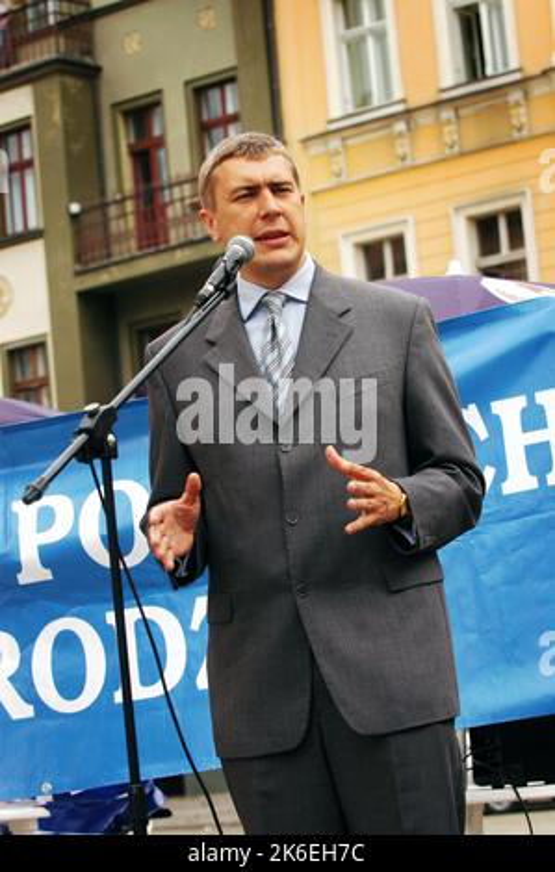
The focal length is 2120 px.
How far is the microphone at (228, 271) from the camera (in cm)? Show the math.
Edges: (249, 237), (199, 307)
Real size parallel to the image plane ≈ 17.0 cm
Size in pixels = √((249 − 199)² + (307 − 237)²) = 86 px
Depth = focal length × real size ÷ size in pixels = 2120 × 17.0 ÷ 86 = 419.1 cm
